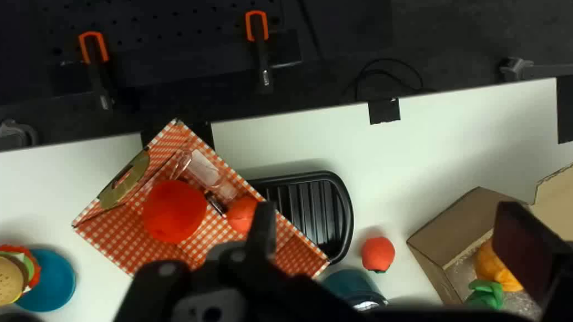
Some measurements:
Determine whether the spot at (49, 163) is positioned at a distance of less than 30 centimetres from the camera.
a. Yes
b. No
b.
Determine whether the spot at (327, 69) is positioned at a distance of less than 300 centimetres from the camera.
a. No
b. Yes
b.
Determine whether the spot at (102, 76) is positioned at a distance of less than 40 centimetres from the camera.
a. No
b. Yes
a.
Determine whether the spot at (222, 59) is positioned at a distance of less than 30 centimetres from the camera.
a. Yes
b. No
b.
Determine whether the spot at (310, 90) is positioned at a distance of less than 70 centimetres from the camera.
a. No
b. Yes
a.
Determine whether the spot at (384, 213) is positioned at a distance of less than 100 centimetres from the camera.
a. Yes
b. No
a.
